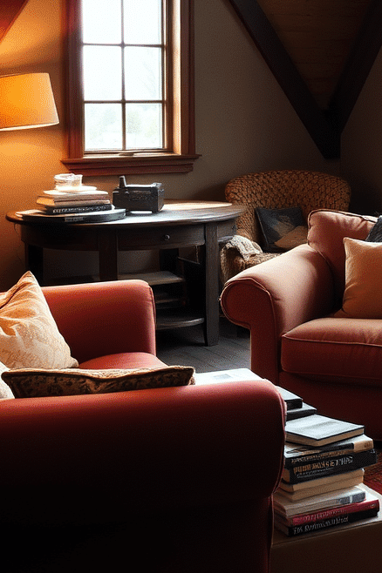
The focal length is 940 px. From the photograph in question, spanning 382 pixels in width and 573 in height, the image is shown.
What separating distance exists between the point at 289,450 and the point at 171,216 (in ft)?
9.53

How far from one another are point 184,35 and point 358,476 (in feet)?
13.9

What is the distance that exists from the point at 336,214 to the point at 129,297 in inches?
51.7

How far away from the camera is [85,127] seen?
608cm

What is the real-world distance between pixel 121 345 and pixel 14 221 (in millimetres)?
2173

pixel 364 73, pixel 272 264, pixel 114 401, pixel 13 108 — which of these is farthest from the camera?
pixel 364 73

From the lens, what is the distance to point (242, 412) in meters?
2.11

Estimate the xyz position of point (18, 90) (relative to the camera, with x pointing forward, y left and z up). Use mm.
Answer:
(5303, 969, 1107)

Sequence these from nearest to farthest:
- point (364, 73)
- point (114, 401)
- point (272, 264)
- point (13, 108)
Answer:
point (114, 401)
point (272, 264)
point (13, 108)
point (364, 73)

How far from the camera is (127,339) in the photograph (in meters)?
3.43

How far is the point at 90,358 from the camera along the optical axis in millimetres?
3386

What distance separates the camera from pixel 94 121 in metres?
6.10

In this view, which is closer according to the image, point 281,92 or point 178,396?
point 178,396

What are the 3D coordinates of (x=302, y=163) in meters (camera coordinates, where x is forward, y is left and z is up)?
(6.83, -0.81, 0.90)

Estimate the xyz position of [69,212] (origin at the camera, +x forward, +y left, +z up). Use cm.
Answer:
(512, 65, 40)

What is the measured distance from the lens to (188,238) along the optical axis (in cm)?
521

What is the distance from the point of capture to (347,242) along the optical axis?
403 cm

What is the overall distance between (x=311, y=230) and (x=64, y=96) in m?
2.25

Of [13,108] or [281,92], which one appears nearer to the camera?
[13,108]

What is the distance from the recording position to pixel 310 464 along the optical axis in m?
2.40

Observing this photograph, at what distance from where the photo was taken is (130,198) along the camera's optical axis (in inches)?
212

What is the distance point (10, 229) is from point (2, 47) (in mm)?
1111

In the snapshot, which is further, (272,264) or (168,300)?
(168,300)
